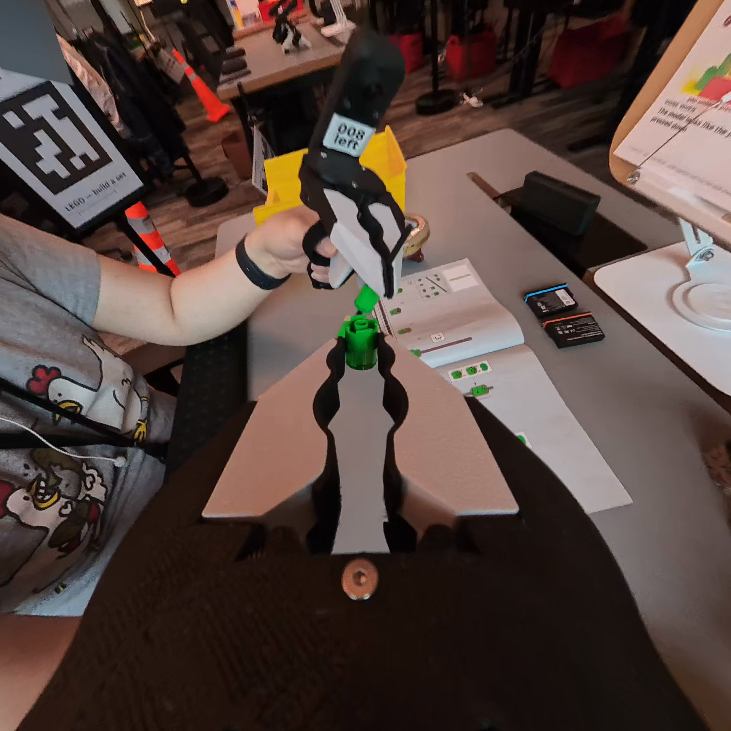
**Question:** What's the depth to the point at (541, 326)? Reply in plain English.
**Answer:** That's 403 mm.

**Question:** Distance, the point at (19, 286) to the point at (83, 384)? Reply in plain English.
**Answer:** They're about 119 mm apart.

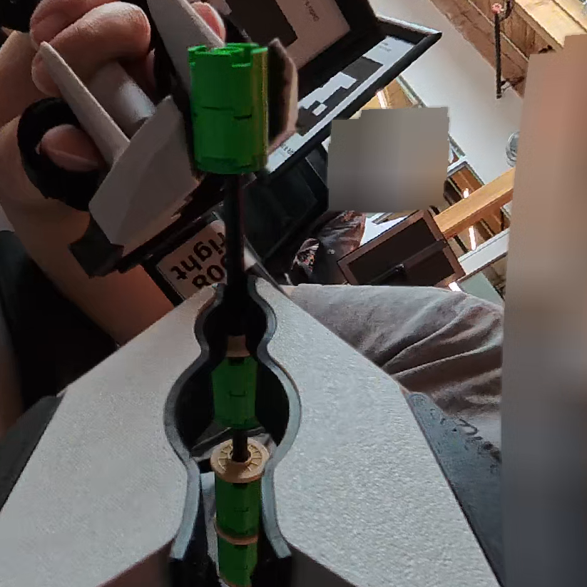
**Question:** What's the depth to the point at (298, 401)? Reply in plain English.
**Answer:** That's 93 mm.

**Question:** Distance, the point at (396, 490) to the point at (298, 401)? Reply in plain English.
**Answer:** They're about 22 mm apart.

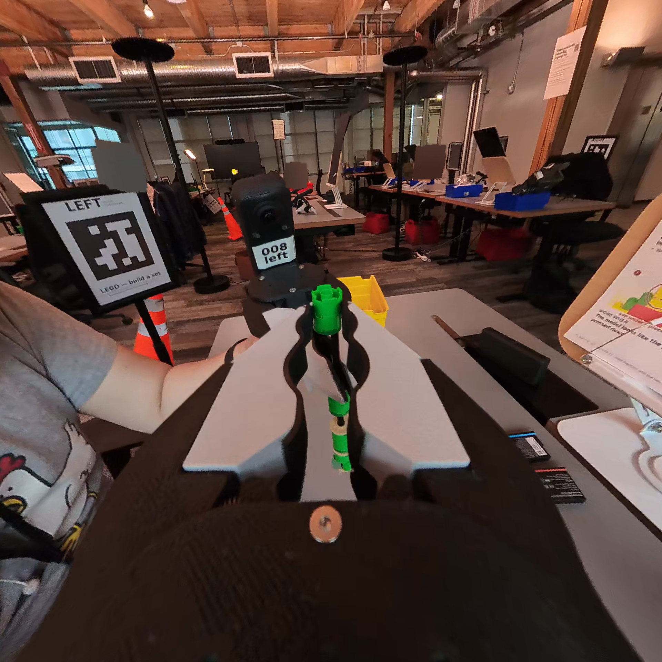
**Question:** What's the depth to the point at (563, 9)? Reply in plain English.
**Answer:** That's 4278 mm.

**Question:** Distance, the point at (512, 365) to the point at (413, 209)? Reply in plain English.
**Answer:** They're about 4054 mm apart.

